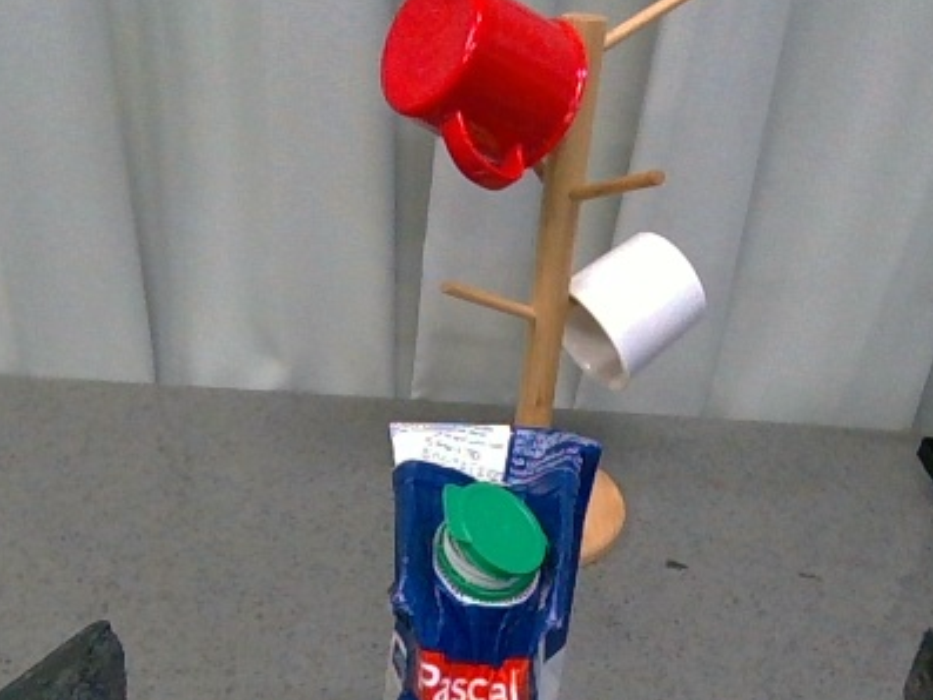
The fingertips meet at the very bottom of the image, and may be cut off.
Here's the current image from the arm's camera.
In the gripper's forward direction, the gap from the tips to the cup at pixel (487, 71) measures 0.362 m.
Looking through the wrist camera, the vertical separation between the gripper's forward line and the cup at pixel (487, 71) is 0.023 m up.
